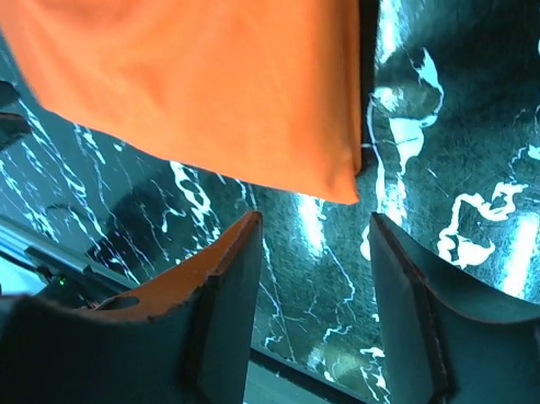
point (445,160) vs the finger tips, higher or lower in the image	Higher
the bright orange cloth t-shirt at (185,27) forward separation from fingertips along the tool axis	0.06 m
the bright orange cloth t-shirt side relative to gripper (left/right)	Left
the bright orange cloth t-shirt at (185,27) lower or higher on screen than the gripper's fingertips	Higher
